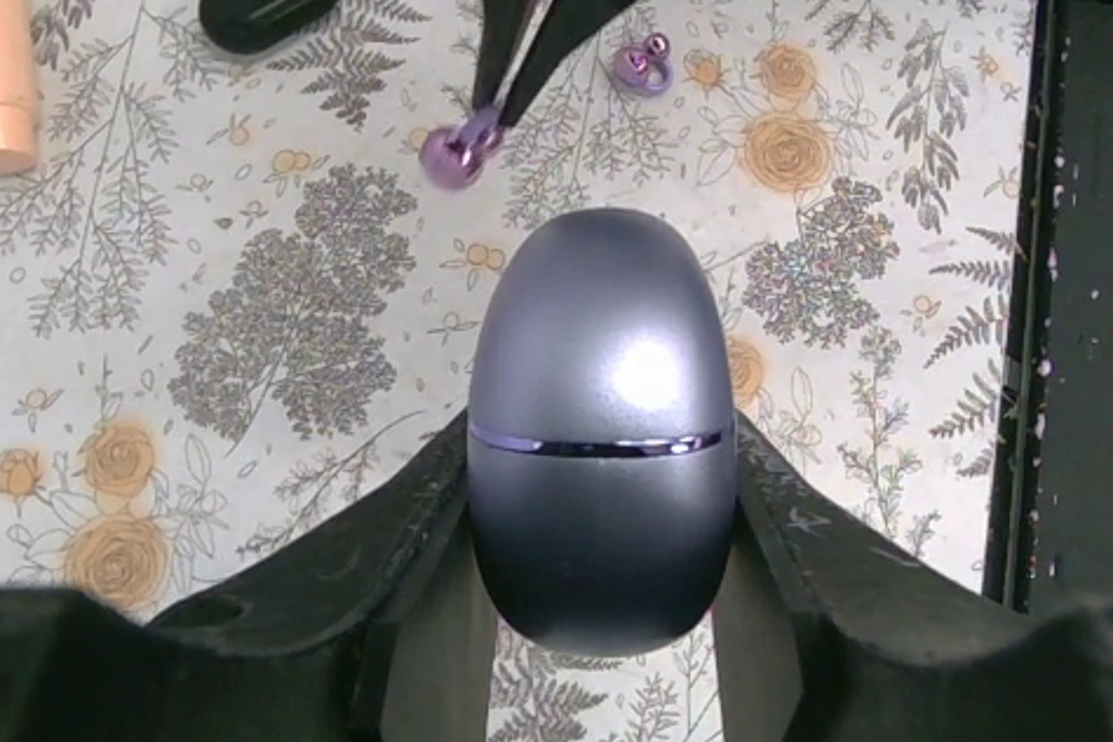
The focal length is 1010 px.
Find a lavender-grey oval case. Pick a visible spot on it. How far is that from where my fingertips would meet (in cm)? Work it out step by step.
Where the fingertips would meet: at (605, 429), depth: about 14.9 cm
Lavender-grey oval case: at (604, 477), depth: about 9.3 cm
Forward = object depth - fingertip depth = 9.3 - 14.9 = -5.6 cm
Right of the fingertips: about 0.1 cm
Down from the fingertips: about -0.3 cm
Distance = sqrt(forward^2 + right^2 + down^2) = sqrt((-5.6)^2 + 0.1^2 + (-0.3)^2) = 5.6 cm
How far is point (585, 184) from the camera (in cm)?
44.8
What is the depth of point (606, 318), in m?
0.098
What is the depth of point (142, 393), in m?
0.408
